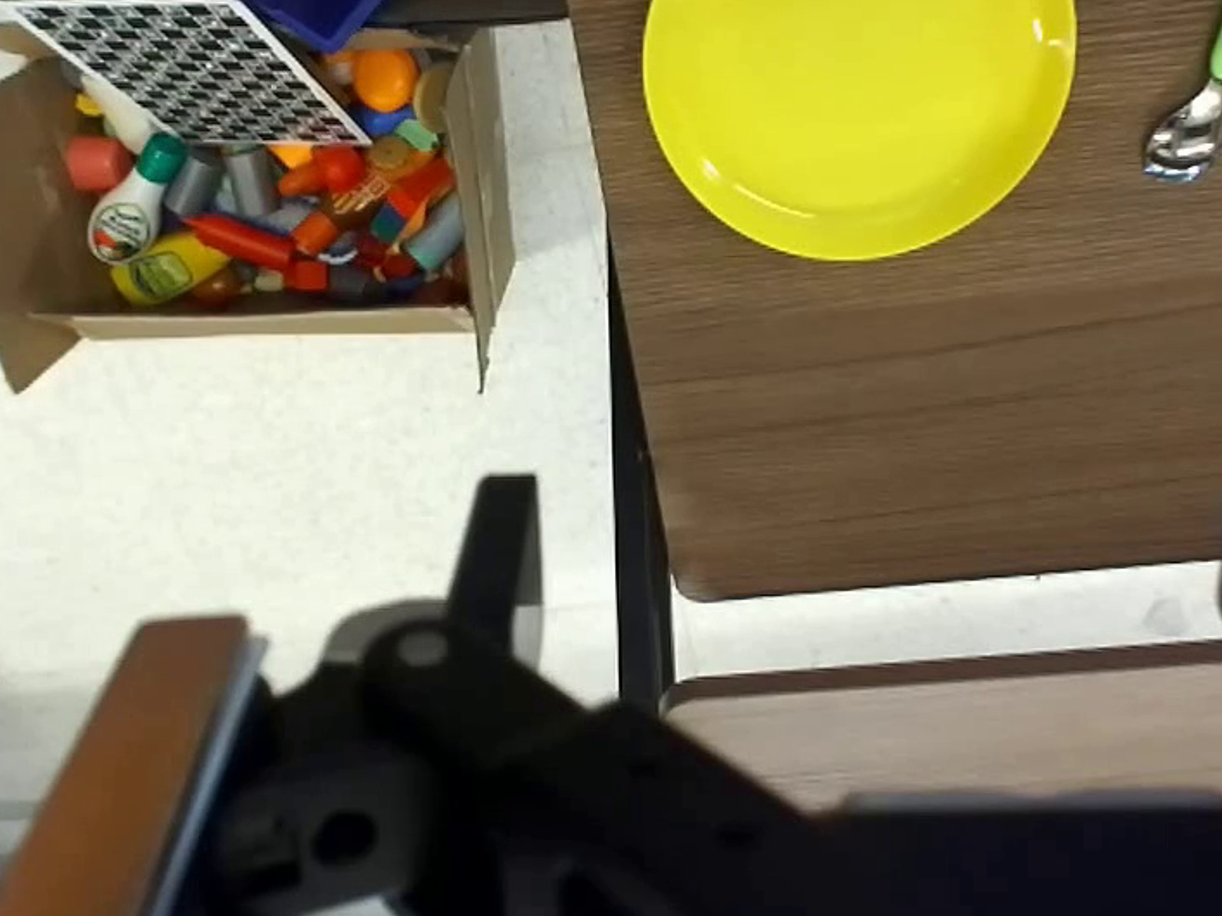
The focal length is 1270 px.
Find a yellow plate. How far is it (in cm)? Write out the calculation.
Location: (865, 9)
Opposite edges: (643, 49), (1074, 49)
Size in the image = 1074 - 643 = 431 px
True size ≈ 18.7 cm
Depth = focal length × true size / size in the image = 1270 × 18.7 / 431 = 55.1 cm
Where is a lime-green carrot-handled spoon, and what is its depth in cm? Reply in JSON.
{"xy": [1188, 135], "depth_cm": 56.8}
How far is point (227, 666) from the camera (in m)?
0.106
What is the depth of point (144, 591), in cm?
171.7
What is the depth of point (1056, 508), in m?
0.675
